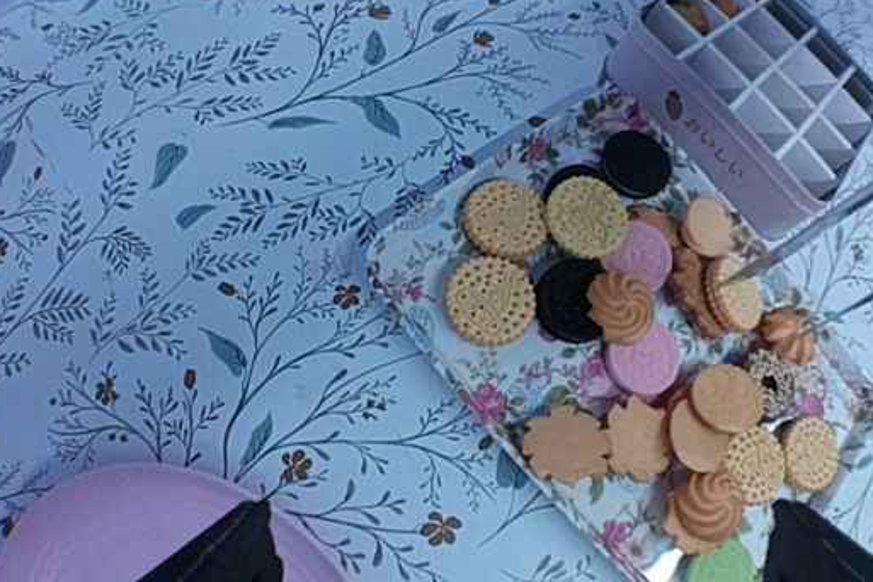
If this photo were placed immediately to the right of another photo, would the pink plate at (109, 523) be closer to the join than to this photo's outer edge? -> yes
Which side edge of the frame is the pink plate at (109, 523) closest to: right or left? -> left
